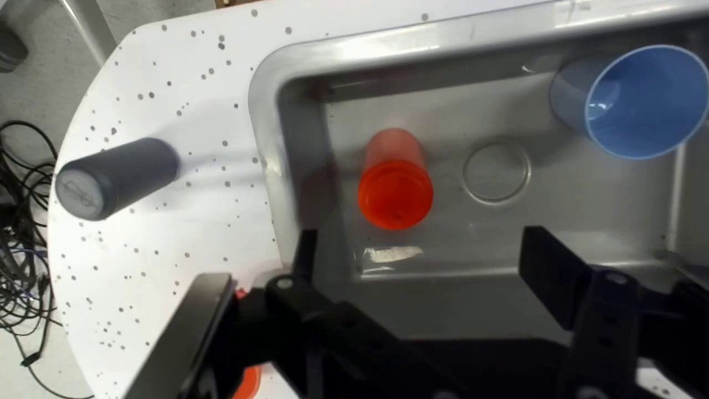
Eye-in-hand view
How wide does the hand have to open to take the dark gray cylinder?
0.028 m
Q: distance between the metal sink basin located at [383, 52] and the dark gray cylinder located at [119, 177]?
0.128 m
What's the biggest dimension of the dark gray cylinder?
0.058 m
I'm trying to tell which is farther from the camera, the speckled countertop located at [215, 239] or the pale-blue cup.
The speckled countertop
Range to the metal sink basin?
0.180 m
